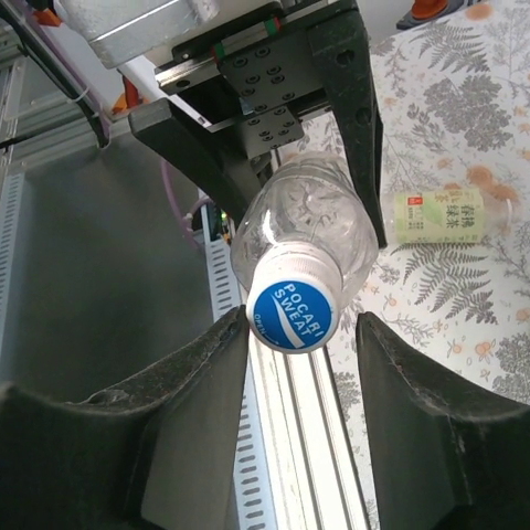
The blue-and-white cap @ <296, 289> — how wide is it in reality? Approximately 2.8 cm.
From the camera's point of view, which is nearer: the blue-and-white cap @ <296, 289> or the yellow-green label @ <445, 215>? The blue-and-white cap, I think.
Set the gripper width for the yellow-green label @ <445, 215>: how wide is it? Maybe 5.9 cm.
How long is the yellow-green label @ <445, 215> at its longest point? I'd put the yellow-green label @ <445, 215> at 9.7 cm.
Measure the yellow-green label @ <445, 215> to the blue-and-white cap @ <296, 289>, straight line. About 39.5 cm.
